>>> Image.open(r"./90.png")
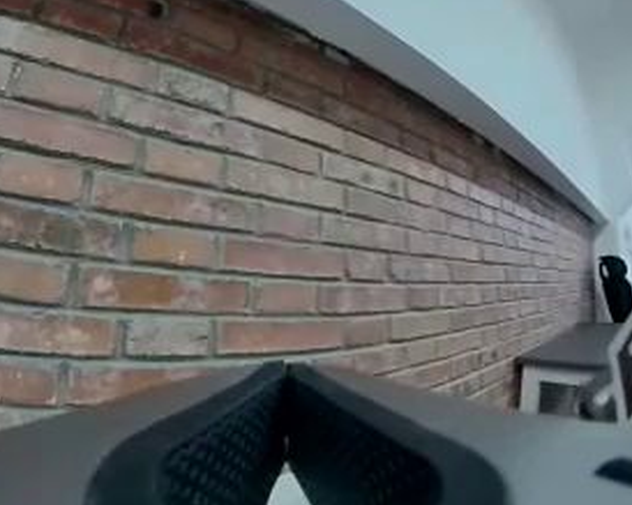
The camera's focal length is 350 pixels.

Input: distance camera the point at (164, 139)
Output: 17.1 in.
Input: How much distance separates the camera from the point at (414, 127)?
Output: 32.5 in.
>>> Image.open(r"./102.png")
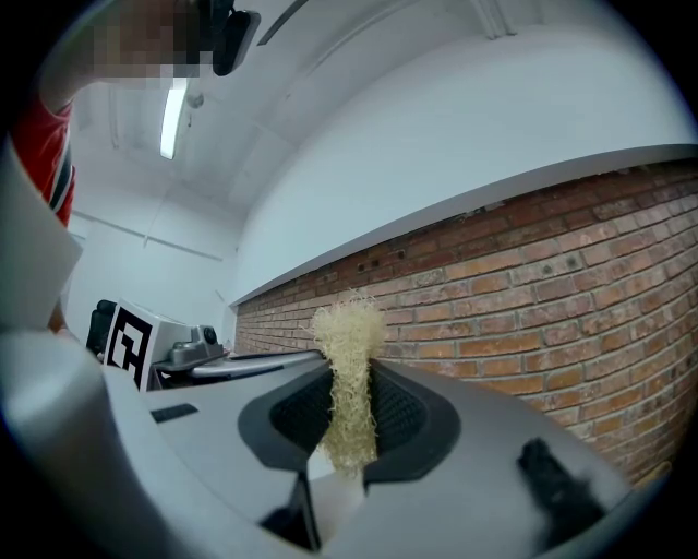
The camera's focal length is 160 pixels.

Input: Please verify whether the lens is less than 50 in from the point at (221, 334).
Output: No.
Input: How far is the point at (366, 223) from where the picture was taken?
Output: 23.6 in.
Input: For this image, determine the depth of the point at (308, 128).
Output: 59.3 in.
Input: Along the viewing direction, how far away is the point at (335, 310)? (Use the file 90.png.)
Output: 24.6 in.
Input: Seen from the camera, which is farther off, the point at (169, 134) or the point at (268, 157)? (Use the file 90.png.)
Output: The point at (268, 157).
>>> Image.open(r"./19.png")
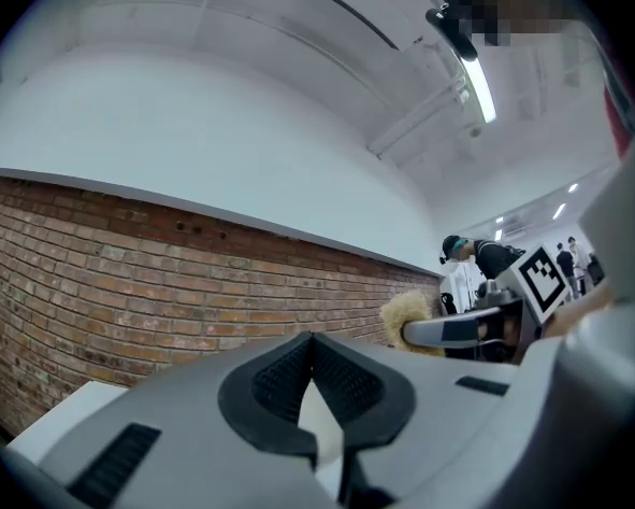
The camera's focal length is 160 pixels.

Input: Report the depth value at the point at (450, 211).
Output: 98.4 in.
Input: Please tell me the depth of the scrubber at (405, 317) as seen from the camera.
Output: 6.2 in.
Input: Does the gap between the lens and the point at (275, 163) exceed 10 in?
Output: Yes.
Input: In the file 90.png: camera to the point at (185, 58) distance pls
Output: 17.8 in.
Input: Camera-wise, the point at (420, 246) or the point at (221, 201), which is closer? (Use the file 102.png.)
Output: The point at (420, 246).
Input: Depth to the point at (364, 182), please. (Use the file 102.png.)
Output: 26.4 in.
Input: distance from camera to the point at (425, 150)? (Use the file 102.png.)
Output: 19.3 in.
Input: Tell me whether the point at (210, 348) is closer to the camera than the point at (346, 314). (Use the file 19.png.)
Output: Yes.
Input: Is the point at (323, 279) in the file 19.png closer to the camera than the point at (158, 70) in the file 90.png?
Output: No.
